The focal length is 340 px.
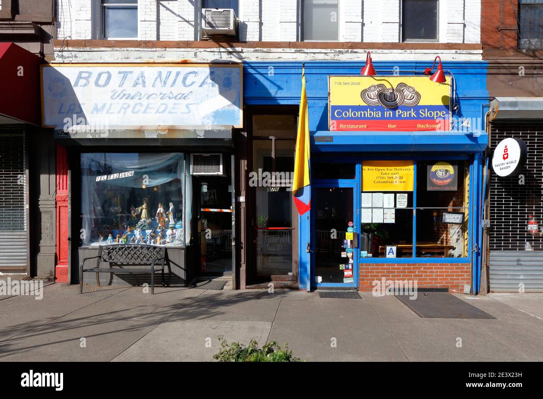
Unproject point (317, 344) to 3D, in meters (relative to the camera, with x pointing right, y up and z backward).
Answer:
(0.65, -2.04, -4.83)

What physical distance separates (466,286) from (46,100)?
10270 millimetres

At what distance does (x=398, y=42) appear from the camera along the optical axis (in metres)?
7.80

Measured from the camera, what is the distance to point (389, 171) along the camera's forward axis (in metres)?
7.74

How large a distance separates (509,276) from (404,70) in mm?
5145

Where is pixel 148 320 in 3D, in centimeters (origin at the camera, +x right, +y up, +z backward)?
(-206, -202, -576)

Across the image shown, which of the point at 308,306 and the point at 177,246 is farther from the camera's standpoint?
the point at 177,246

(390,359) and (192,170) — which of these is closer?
(390,359)

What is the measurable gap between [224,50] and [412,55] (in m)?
4.23

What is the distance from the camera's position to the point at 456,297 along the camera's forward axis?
7277 millimetres

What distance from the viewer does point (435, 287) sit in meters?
7.62

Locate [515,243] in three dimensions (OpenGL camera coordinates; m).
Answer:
(5.43, -0.99, -7.68)

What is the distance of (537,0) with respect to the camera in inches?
313

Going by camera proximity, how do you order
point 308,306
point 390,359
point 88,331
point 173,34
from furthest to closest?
point 173,34 > point 308,306 > point 88,331 > point 390,359

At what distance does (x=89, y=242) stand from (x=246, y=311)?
4462 mm

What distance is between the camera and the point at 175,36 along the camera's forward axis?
7926 mm

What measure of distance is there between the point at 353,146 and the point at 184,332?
4925 millimetres

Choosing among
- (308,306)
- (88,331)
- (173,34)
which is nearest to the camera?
(88,331)

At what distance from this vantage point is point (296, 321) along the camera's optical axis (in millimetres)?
5781

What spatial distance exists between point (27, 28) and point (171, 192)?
4.88 m

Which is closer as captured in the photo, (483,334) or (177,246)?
(483,334)

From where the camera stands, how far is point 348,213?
25.7 feet
